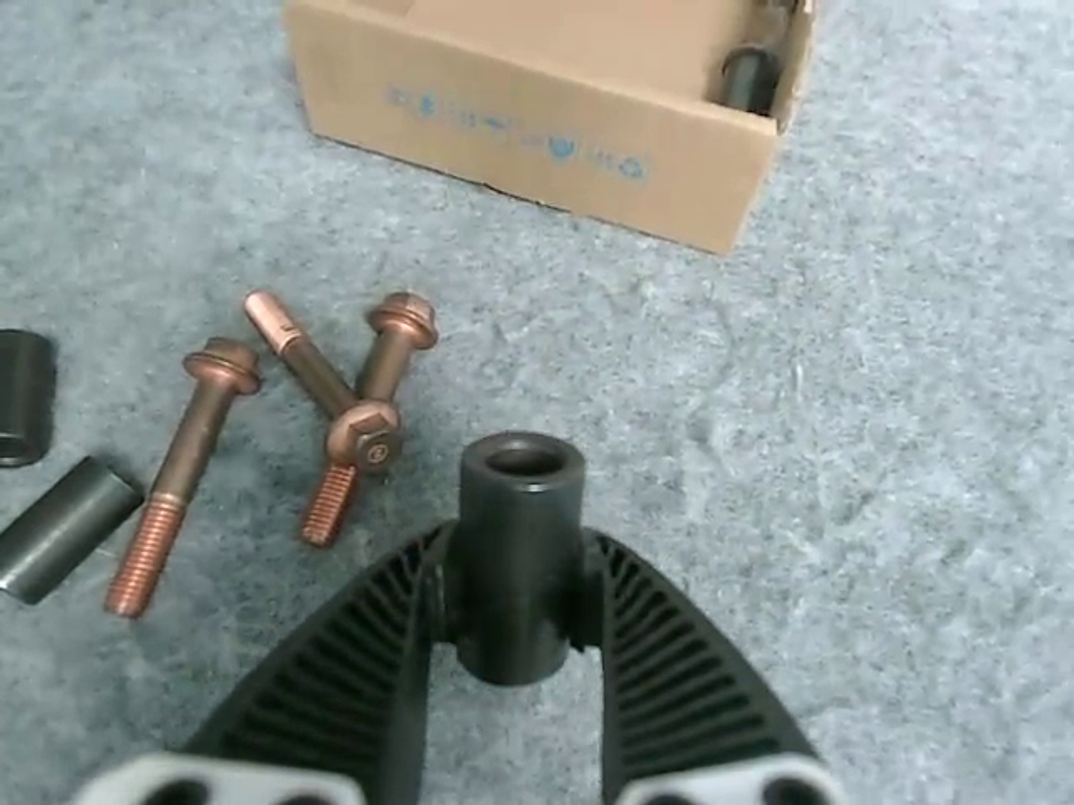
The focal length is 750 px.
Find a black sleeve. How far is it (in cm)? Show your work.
Location: (521, 493)
Opposite edges: (519, 431), (519, 685)
Span in pixels = 685 - 431 = 254 px
Physical span ≈ 4.1 cm
Distance = focal length · physical span / span in pixels = 750 · 4.1 / 254 = 12.1 cm
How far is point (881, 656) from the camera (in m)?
0.186
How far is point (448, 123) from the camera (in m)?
0.241
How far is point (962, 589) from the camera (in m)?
0.196
